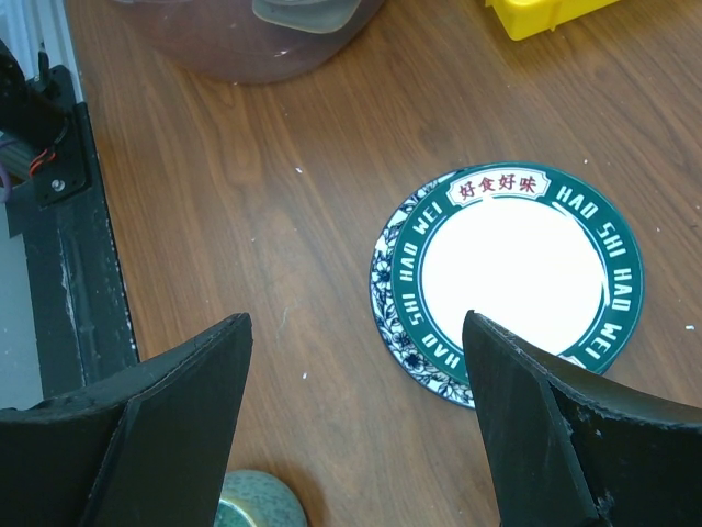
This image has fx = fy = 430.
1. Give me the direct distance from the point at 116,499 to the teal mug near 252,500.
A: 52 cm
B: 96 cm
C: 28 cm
C
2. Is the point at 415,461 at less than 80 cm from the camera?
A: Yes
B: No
A
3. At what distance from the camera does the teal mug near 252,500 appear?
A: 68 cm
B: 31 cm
B
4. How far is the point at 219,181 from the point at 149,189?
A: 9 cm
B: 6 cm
A
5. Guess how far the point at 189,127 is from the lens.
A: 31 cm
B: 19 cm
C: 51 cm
C
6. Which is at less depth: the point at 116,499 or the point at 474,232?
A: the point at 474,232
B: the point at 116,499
B
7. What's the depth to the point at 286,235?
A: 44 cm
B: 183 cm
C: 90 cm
A
